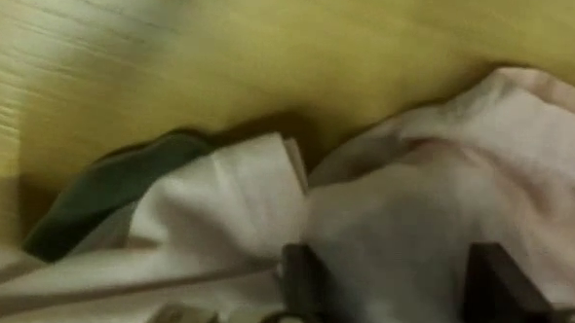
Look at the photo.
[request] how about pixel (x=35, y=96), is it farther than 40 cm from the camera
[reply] No.
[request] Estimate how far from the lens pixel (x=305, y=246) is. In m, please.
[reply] 0.160 m.
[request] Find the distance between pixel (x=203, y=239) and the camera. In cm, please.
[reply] 17.6 cm.
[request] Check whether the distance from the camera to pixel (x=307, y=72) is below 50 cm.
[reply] Yes.
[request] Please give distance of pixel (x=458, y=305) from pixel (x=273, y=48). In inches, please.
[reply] 3.2 in.
